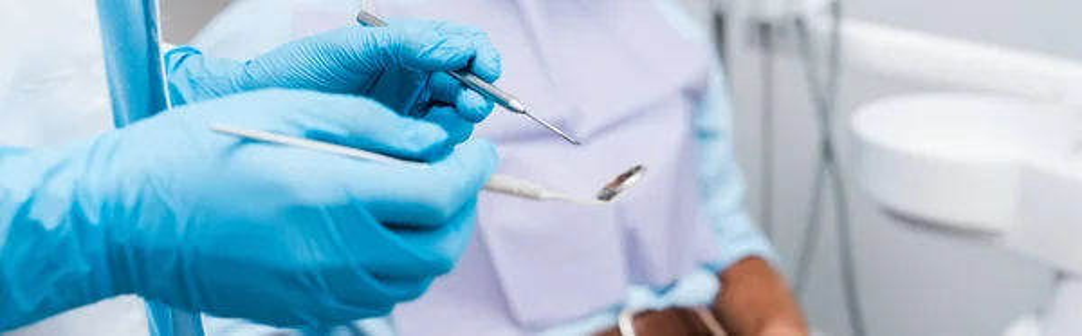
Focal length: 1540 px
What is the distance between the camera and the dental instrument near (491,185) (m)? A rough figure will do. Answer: Roughly 0.59 metres from the viewpoint.
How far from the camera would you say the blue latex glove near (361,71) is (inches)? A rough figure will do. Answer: Depth: 24 inches.
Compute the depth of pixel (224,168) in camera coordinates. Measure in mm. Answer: It's about 523 millimetres away.
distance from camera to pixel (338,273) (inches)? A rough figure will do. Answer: Roughly 21 inches from the viewpoint.
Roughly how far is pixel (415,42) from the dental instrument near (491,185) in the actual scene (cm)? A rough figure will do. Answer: Around 6 centimetres, point to point.
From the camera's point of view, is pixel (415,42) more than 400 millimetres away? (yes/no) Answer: yes
